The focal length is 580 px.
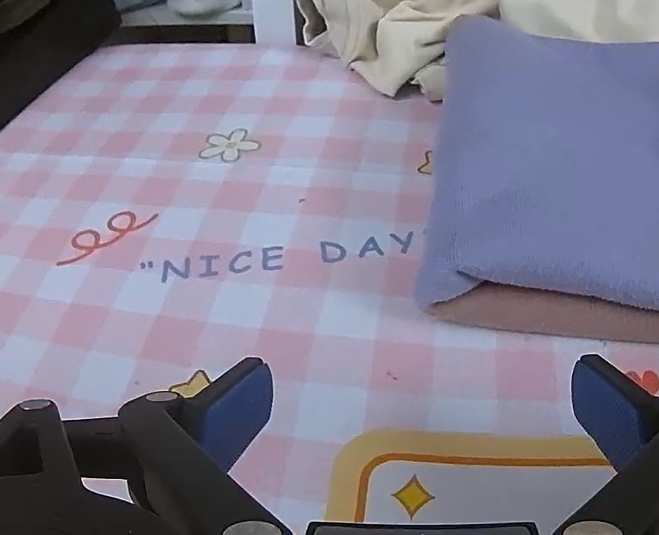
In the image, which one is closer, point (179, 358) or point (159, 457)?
point (159, 457)

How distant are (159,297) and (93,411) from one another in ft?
0.225

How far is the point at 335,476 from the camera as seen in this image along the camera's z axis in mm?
209

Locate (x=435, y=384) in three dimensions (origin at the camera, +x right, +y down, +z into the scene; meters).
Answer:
(0.043, 0.049, 0.235)

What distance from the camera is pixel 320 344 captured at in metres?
0.254

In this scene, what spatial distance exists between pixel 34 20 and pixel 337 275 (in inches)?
15.20

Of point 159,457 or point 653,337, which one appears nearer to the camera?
point 159,457

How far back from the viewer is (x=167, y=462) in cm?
8.1

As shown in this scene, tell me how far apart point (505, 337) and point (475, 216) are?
5.7cm

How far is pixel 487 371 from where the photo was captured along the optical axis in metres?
0.237

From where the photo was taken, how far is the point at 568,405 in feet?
0.723

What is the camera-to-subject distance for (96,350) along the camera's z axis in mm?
257

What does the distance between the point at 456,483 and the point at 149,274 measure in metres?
0.181

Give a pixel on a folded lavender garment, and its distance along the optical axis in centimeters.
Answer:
(595, 170), 25.7 centimeters

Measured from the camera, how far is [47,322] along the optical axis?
271 millimetres

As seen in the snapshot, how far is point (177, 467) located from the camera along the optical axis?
0.080m

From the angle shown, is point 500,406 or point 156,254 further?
point 156,254

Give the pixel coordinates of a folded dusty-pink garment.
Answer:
[642,323]

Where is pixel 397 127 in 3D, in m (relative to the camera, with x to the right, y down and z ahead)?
(0.044, -0.092, 0.374)

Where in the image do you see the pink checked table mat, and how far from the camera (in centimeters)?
(112,170), 36.0 centimeters
